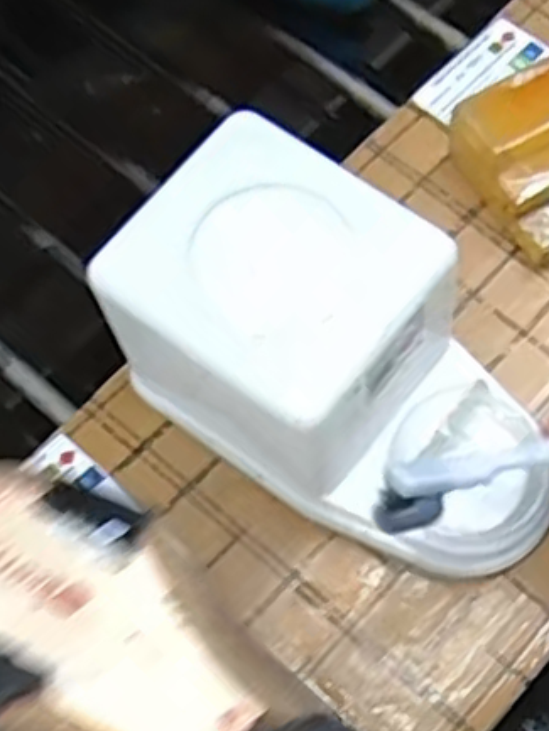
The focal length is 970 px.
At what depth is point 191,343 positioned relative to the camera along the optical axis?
1.172 ft

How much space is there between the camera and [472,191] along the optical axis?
0.495 metres

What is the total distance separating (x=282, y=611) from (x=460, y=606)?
77 millimetres

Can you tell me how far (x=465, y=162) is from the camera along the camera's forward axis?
1.640 feet

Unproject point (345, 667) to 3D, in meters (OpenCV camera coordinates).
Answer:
(0.030, 0.128, 0.398)

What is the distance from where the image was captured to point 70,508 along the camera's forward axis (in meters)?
0.310

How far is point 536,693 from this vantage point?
48.3 cm

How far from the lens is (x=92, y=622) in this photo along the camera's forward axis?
272 millimetres

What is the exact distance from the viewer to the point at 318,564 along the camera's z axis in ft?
1.372

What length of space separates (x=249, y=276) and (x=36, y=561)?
0.133m

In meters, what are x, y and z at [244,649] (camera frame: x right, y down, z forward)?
(-0.009, 0.084, 0.283)

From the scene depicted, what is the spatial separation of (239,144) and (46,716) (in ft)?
0.754

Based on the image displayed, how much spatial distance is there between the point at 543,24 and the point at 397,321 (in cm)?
26.9

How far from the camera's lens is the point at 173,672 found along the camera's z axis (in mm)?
267

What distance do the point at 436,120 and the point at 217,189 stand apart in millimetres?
181

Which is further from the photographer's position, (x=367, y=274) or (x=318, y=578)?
(x=318, y=578)

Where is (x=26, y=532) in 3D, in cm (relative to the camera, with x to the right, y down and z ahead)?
(-7.6, 5.2, 30.3)

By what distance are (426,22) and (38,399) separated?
1.061 feet

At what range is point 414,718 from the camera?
1.262 ft
